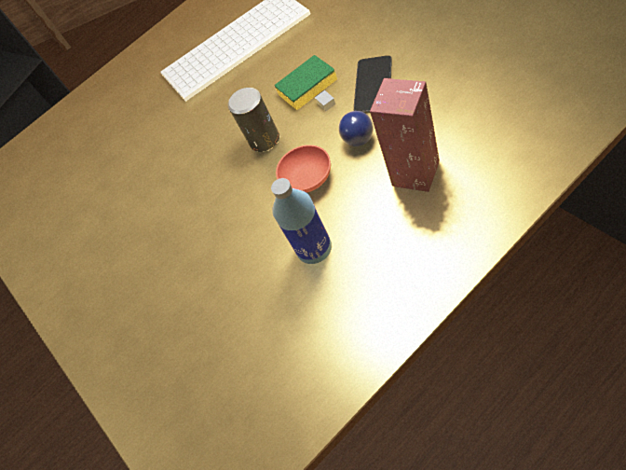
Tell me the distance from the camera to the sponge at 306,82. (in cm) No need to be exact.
The sponge at 306,82 sits 127 centimetres from the camera.
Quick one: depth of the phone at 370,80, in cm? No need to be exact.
The distance from the camera to the phone at 370,80 is 125 centimetres.
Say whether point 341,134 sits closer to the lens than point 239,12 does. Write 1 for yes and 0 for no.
1
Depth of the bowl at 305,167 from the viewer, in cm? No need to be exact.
From where the picture was taken, the bowl at 305,167 is about 118 centimetres away.
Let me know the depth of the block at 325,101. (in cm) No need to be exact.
Relative to the camera, the block at 325,101 sits at a depth of 124 centimetres.
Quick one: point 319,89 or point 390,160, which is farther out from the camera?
Ranking point 390,160 and point 319,89 by depth, the farther comes out as point 319,89.
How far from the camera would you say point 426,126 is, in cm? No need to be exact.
In this image, the depth of point 426,126 is roughly 99 centimetres.
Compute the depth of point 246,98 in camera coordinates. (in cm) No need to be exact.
Point 246,98 lies at roughly 116 centimetres from the camera.
